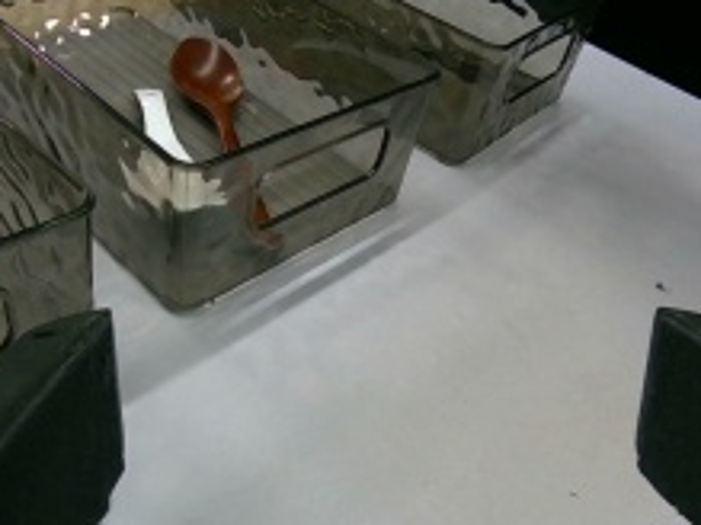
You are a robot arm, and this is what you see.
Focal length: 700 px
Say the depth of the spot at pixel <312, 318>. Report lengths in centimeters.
30.5 centimeters
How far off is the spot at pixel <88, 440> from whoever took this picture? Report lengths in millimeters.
85 millimeters
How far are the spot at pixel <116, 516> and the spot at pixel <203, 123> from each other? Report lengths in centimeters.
24.1 centimeters
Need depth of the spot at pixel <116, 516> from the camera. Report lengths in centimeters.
22.0 centimeters
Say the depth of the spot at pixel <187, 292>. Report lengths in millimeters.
283 millimeters
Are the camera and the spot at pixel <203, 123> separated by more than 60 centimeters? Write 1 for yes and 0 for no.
0
